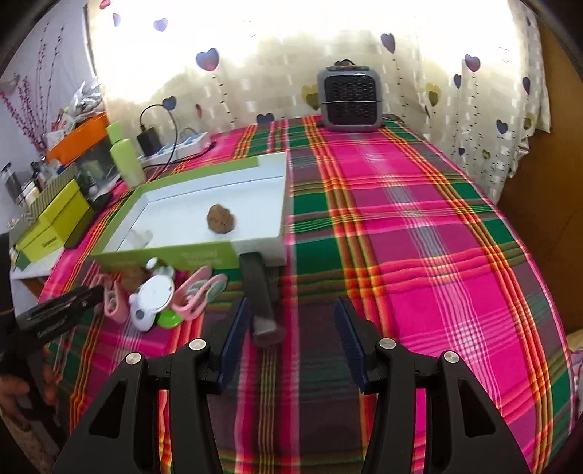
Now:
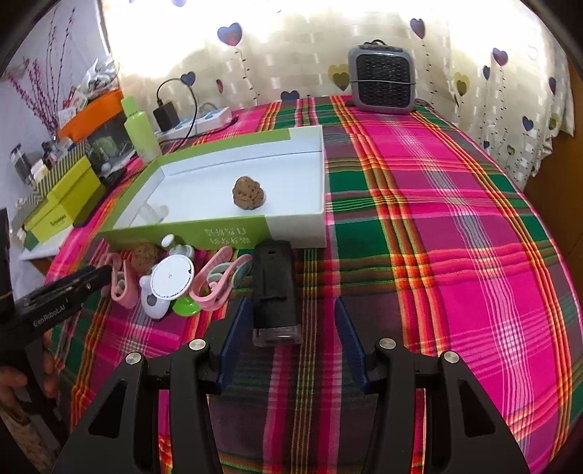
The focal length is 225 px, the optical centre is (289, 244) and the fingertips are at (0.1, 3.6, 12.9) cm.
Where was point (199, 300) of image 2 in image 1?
[181, 311]
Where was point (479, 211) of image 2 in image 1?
[437, 221]
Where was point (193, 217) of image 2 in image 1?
[174, 241]
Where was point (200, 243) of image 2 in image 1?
[180, 264]
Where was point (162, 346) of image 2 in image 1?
[150, 354]
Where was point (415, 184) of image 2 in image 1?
[373, 201]
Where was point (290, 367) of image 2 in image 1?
[255, 367]
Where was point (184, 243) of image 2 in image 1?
[166, 265]
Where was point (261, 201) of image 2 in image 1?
[231, 226]
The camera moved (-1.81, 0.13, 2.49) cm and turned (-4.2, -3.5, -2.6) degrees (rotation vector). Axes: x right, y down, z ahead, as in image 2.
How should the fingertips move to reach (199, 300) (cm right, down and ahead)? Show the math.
Match in image 1: (181, 311)
Lens distortion: too large to triangulate
Depth ≈ 12.8 cm
Right of the camera ≈ -5.6 cm
Down from the camera ≈ 3.5 cm
Offset = (right, down, depth) − fingertips = (-5.6, 3.5, 12.8) − (0.1, 3.6, 12.9) = (-5.7, -0.1, -0.1) cm
Between the fingers? no
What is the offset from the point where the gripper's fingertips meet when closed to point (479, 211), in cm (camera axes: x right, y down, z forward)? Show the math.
Match in image 1: (437, 221)
Lens distortion: too large to triangulate
Depth ≈ 15.3 cm
Right of the camera ≈ 17.8 cm
Down from the camera ≈ -3.1 cm
Offset = (right, down, depth) − fingertips = (17.8, -3.1, 15.3) − (0.1, 3.6, 12.9) = (17.7, -6.7, 2.4) cm
Between the fingers? no
